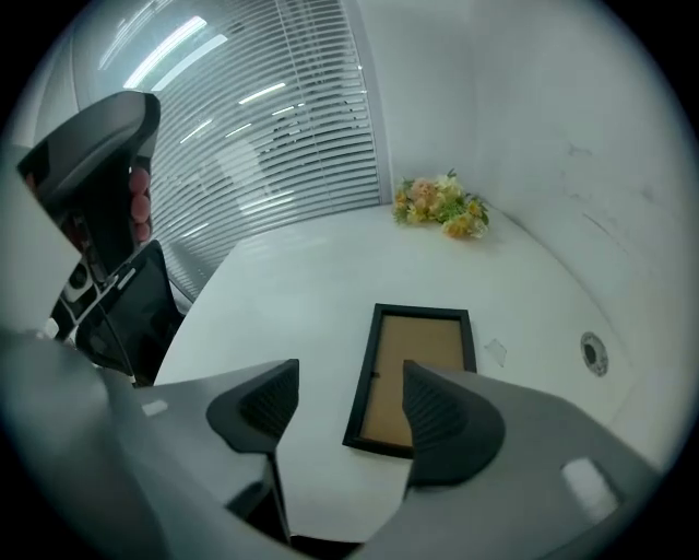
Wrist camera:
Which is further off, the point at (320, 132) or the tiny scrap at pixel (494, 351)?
point at (320, 132)
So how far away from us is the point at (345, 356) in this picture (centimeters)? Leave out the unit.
18.0
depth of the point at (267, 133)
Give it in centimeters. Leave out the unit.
34.0
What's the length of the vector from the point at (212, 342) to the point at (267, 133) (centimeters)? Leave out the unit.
52.1
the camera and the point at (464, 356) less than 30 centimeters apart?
Yes
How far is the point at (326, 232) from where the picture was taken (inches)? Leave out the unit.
16.2
